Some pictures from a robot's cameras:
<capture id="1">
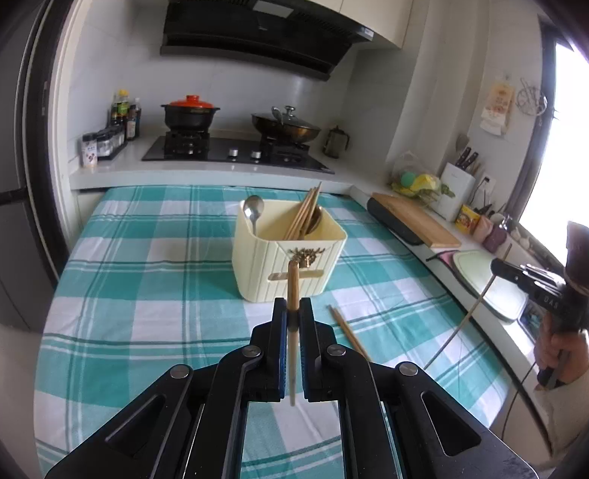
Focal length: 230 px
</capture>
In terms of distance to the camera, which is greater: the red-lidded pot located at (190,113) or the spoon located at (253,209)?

The red-lidded pot.

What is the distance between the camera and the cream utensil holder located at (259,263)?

13 inches.

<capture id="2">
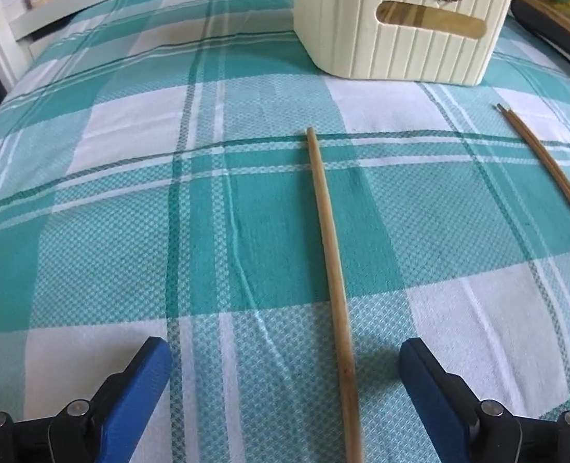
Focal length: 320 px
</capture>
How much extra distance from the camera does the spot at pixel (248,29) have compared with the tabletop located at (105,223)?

5 inches.

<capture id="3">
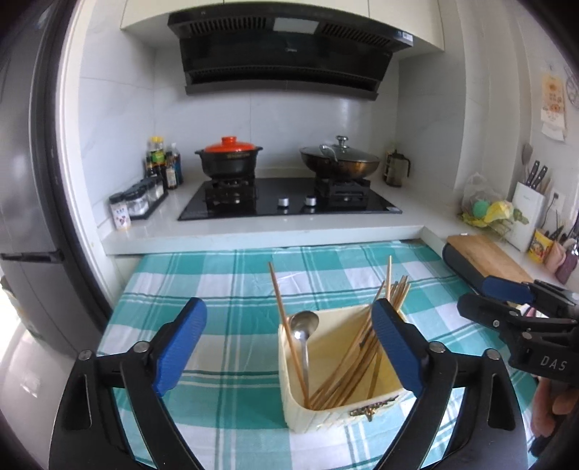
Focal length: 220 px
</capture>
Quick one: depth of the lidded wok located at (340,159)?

27 inches.

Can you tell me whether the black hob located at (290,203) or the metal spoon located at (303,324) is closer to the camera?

The metal spoon.

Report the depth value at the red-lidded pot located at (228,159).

27 inches.

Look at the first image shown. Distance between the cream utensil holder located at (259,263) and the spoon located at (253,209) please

4 inches.

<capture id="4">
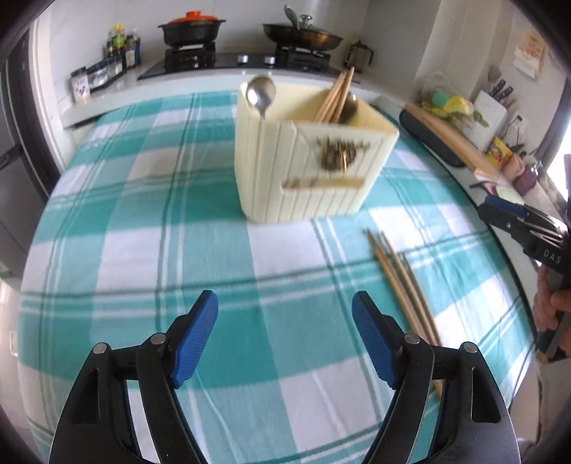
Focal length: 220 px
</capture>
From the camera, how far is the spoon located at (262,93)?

9 inches.

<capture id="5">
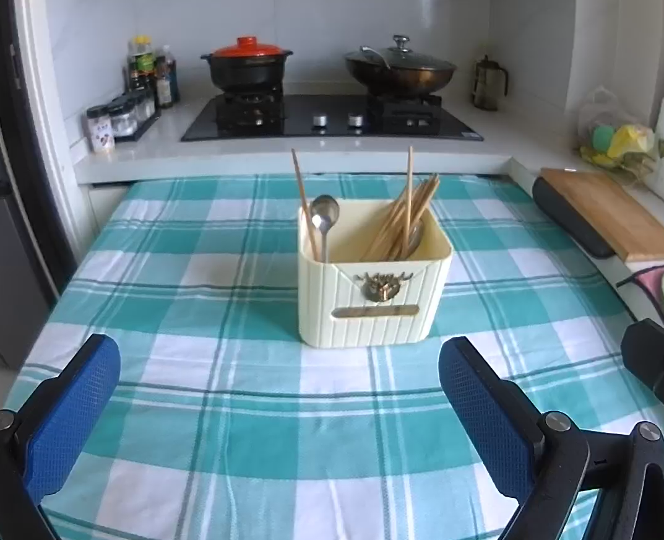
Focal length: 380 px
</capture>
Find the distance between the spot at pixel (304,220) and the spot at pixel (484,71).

42 inches.

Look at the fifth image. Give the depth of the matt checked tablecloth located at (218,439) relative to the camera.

13 inches.

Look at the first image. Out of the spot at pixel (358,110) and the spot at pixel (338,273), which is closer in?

The spot at pixel (338,273).

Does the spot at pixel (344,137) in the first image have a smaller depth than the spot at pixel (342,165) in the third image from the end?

No.

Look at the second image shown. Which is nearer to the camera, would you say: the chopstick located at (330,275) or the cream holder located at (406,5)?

The chopstick.

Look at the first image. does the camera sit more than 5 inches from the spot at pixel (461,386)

Yes.

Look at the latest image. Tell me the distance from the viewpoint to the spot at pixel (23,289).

32 inches.

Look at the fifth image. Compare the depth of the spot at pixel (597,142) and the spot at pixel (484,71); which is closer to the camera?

The spot at pixel (597,142).

